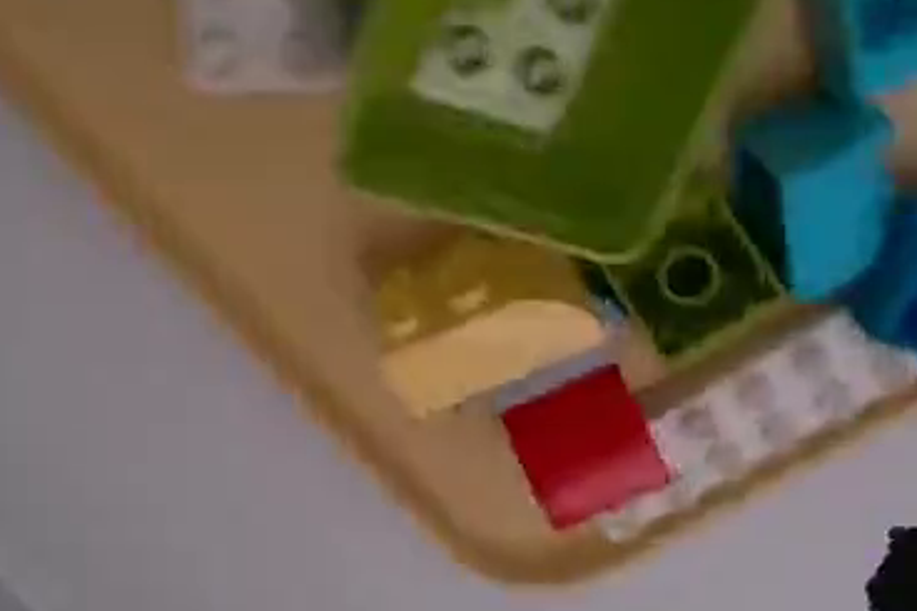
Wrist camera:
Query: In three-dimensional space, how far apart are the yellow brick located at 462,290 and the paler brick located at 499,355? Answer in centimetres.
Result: ~1.7 centimetres
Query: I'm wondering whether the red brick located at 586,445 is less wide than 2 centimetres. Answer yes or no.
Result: No
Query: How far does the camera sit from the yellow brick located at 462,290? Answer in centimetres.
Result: ~21.5 centimetres
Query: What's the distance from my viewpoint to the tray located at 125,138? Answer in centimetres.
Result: ~21.6 centimetres
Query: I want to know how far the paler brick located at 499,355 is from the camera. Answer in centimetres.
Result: ~21.7 centimetres
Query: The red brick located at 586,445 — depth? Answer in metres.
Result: ~0.239 metres
